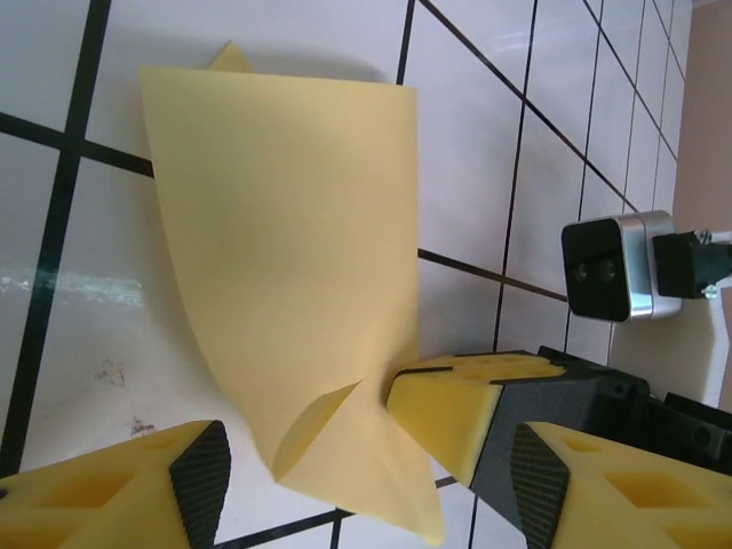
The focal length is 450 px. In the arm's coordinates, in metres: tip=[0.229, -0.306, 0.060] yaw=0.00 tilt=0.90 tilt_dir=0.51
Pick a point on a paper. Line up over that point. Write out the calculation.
Paper: at (286, 174)
Where the gripper would land: (239, 390)
Gap right in the image ≈ 0.014 m
Gap up in the image ≈ 0.061 m
Image right, in the arm's axes = (cos(yaw), sin(yaw)) = (cos(0.00), sin(0.00)) = (1.000, 0.000)
Image up, in the arm's axes = (-sin(yaw), cos(yaw)) = (0.000, 1.000)
Move = gap right · image right + gap up · image up = 0.014 · (1.000, 0.000) + 0.061 · (0.000, 1.000) = (0.014, 0.061) m
New position = tip + move = (0.229, -0.306) + (0.014, 0.061) = (0.243, -0.245) m
Distance to move = √(0.014² + 0.061²) = 0.063 m
Already lined up (within 0.02 m)? 0.063 ≥ 0.02, so no
